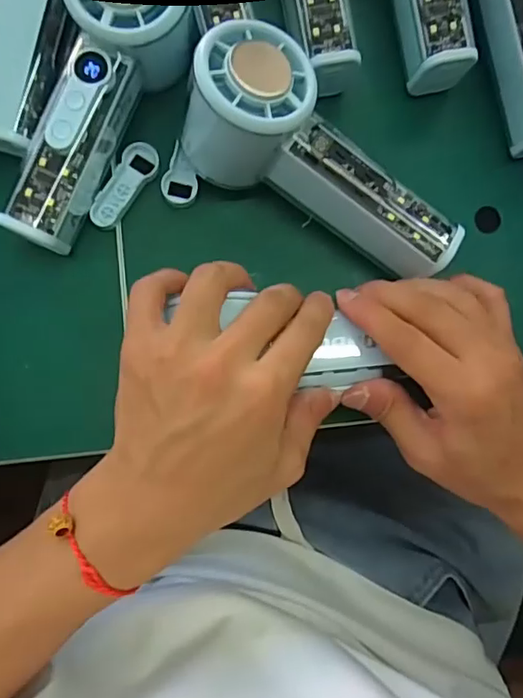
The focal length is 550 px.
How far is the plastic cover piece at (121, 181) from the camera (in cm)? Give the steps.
Endpoints: (151, 145), (100, 228)
Physical span ≈ 5.3 cm
Span in pixels = sqrt((151 - 100)^2 + (228 - 145)^2) = 97 px
Distance from the camera = focal length * physical span / span in pixels = 550 * 5.3 / 97 = 30.1 cm
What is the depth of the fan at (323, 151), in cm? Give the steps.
Endpoints: (211, 28), (433, 275)
Physical span ≈ 16.7 cm
Span in pixels = sqrt((433 - 211)^2 + (275 - 28)^2) = 332 px
Distance from the camera = focal length * physical span / span in pixels = 550 * 16.7 / 332 = 27.7 cm
